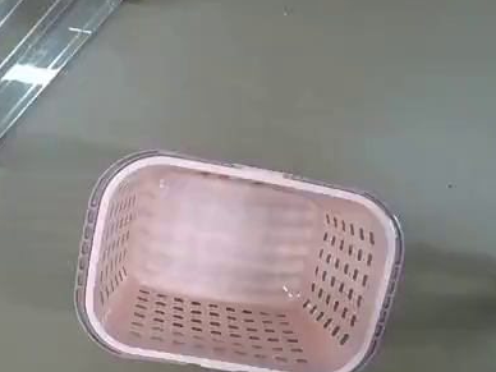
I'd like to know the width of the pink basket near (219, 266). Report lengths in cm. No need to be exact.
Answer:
My estimate is 20 cm.
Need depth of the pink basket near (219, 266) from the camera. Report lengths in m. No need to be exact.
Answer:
About 0.64 m from the camera.
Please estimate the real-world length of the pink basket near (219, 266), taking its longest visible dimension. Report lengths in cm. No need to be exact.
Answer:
About 30 cm.
